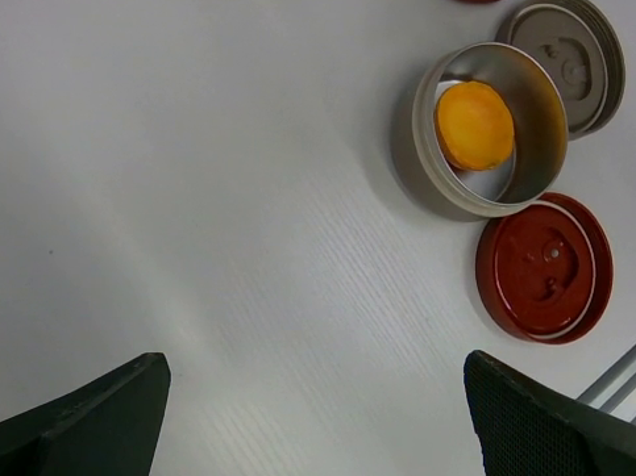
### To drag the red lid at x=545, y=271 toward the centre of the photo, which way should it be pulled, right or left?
left

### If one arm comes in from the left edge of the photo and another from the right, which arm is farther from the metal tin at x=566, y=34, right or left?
left

